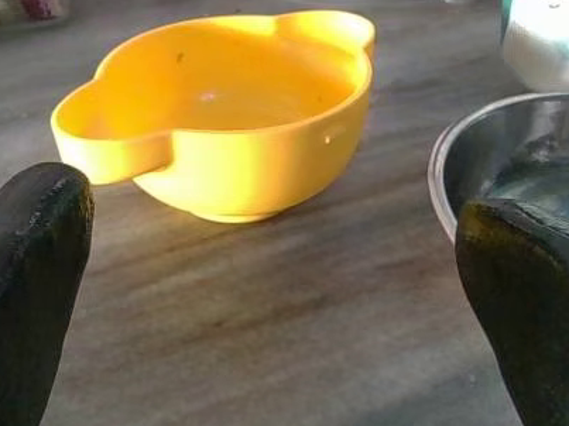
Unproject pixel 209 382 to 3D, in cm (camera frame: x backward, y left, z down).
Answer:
(-17.2, 2.3, 5.0)

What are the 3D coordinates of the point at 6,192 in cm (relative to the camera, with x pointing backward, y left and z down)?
(-8.2, 4.2, -0.3)

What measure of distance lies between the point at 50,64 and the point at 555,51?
0.286 metres

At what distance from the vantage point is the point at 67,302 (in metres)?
0.087

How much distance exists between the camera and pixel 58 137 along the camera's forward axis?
17.8 cm

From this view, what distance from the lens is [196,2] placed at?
17.17 inches

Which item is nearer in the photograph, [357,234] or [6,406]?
[6,406]

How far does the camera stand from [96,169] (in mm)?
177

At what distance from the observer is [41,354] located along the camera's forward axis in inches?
3.04

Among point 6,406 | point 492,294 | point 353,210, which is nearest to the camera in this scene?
point 6,406

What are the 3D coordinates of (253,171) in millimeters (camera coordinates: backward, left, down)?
(-186, 11, -14)

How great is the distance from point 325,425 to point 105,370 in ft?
0.221

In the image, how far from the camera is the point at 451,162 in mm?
213

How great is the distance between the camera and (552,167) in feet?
0.804

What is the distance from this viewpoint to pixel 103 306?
0.633ft

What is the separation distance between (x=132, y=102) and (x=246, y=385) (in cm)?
12.2

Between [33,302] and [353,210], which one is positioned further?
[353,210]

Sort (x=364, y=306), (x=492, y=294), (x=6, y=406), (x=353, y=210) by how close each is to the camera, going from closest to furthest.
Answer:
1. (x=6, y=406)
2. (x=492, y=294)
3. (x=364, y=306)
4. (x=353, y=210)

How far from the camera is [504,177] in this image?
239mm

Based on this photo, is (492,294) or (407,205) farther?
(407,205)

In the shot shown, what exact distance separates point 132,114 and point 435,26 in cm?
25.0

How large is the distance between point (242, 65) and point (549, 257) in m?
0.203

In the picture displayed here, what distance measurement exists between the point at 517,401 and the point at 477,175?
0.153m
